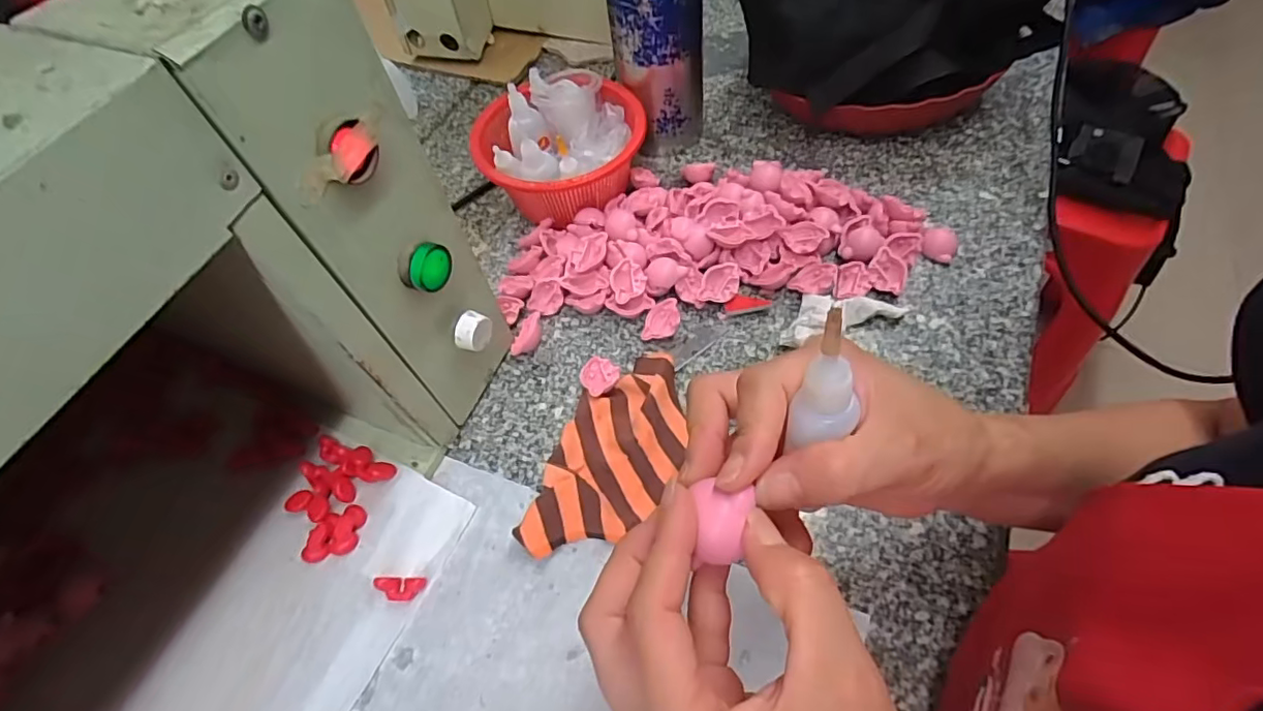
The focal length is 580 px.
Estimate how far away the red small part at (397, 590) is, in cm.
36.9
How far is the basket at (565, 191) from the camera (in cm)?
52.8
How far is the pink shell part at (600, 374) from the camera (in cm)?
43.9
